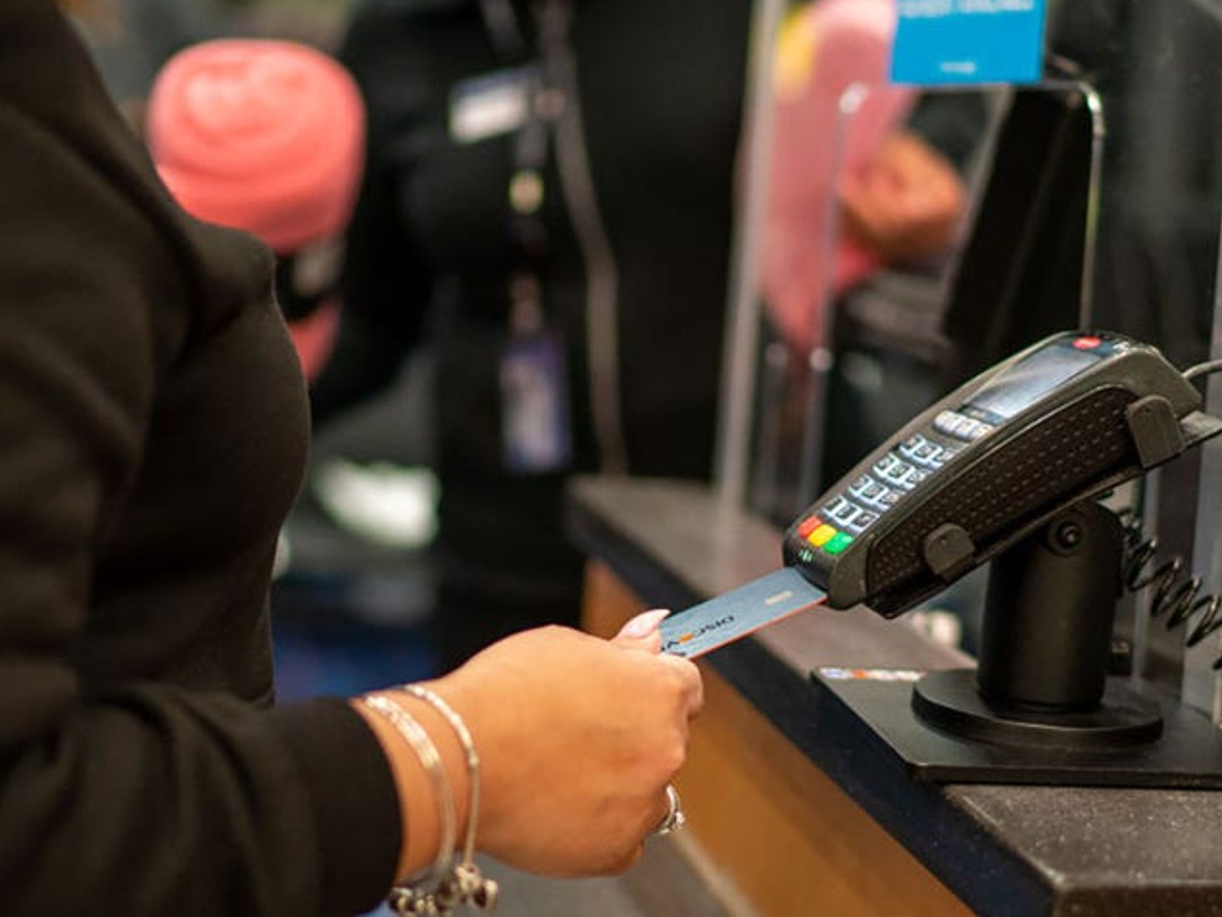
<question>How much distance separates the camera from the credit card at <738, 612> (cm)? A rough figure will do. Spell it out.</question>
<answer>One hundred forty-six centimetres</answer>
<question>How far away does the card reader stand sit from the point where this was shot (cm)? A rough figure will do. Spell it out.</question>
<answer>One hundred forty-nine centimetres</answer>
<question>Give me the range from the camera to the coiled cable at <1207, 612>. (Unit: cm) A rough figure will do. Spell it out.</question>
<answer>One hundred fifty-five centimetres</answer>
